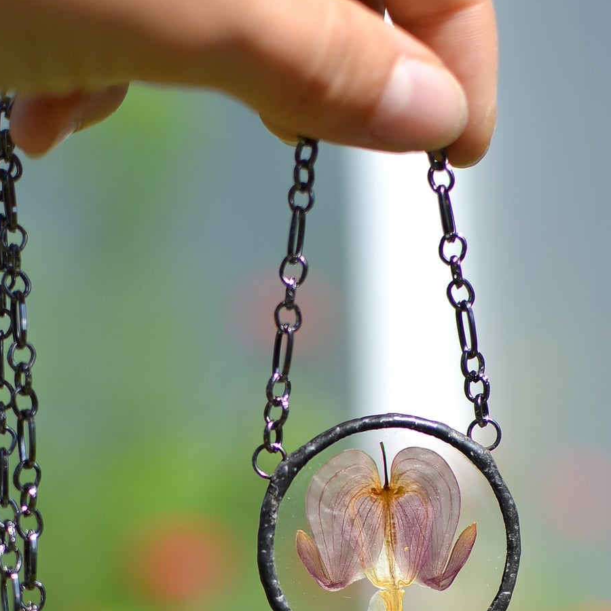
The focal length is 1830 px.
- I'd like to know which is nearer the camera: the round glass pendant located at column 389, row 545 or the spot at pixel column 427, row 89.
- The spot at pixel column 427, row 89.
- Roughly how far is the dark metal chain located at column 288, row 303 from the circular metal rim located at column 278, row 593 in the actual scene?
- 35mm.
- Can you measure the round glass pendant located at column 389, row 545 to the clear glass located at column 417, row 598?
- 7mm.
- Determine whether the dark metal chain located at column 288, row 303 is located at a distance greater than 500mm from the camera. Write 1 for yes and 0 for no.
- 0
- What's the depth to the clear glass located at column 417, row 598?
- 223mm.
